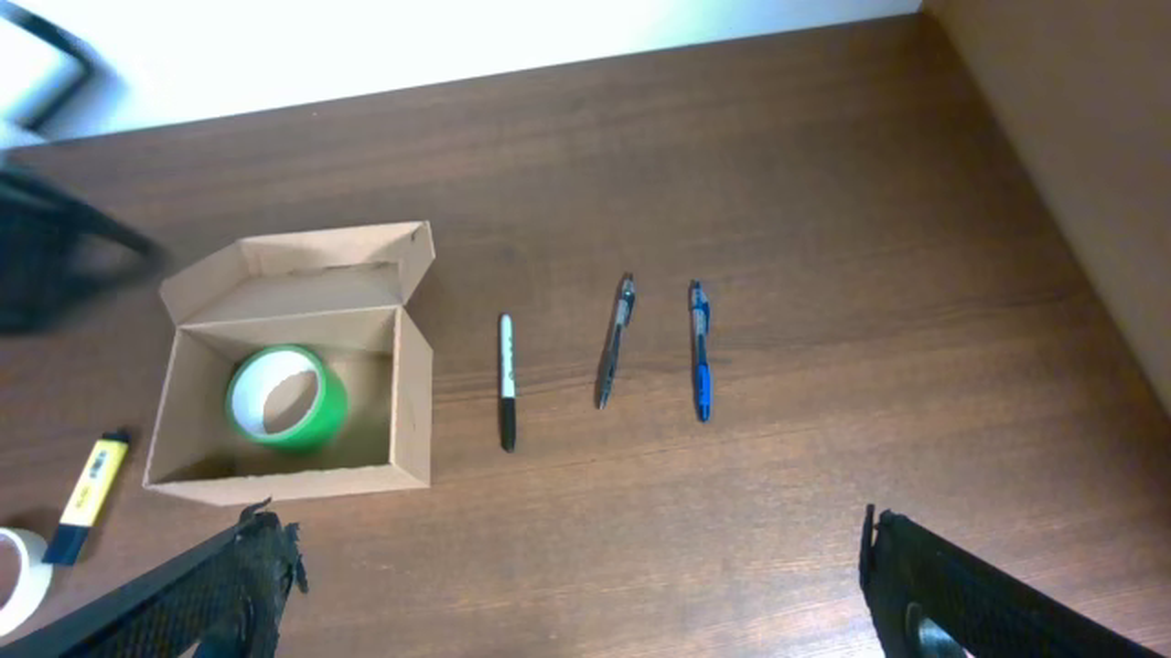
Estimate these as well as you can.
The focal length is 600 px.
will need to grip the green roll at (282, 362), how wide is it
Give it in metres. 0.102 m
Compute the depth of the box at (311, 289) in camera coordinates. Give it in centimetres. 54.5 cm
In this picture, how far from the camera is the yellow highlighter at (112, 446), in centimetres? 54.3 cm
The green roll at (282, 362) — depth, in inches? 21.4 in
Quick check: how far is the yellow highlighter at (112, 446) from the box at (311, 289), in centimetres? 23.5 cm
